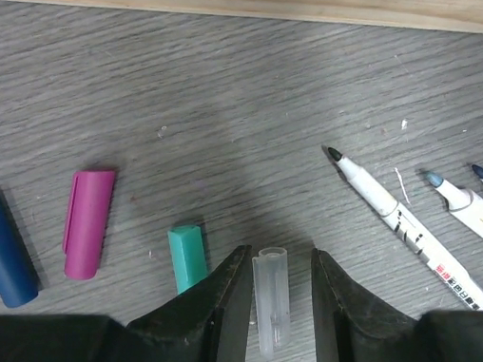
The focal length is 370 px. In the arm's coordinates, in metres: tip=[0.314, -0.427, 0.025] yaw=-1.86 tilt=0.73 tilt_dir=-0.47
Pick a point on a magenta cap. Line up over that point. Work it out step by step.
Magenta cap: pixel (91, 185)
Going straight down, the gripper lands at: (280, 255)
Gap right in the picture ≈ -0.067 m
Gap up in the picture ≈ 0.029 m
Picture right, in the arm's axes = (cos(yaw), sin(yaw)) = (cos(-1.86), sin(-1.86)) = (-0.285, -0.958)
Picture up, in the arm's axes = (-sin(yaw), cos(yaw)) = (0.958, -0.285)
Move = gap right · picture right + gap up · picture up = -0.067 · (-0.285, -0.958) + 0.029 · (0.958, -0.285) = (0.047, 0.056) m
Goal = tip + move = (0.314, -0.427) + (0.047, 0.056) = (0.361, -0.371) m
Length of the move = √(0.047² + 0.056²) = 0.073 m
Lined up before the move (within 0.02 m)? 0.073 ≥ 0.02, so no
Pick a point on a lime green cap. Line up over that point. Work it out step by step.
Lime green cap: pixel (186, 247)
Going straight down, the gripper lands at: (280, 255)
Gap right in the picture ≈ -0.035 m
Gap up in the picture ≈ 0.006 m
Picture right, in the arm's axes = (cos(yaw), sin(yaw)) = (cos(-1.86), sin(-1.86)) = (-0.285, -0.958)
Picture up, in the arm's axes = (-sin(yaw), cos(yaw)) = (0.958, -0.285)
Move = gap right · picture right + gap up · picture up = -0.035 · (-0.285, -0.958) + 0.006 · (0.958, -0.285) = (0.016, 0.032) m
Goal = tip + move = (0.314, -0.427) + (0.016, 0.032) = (0.330, -0.395) m
Length of the move = √(0.016² + 0.032²) = 0.036 m
Lined up before the move (within 0.02 m)? 0.036 ≥ 0.02, so no
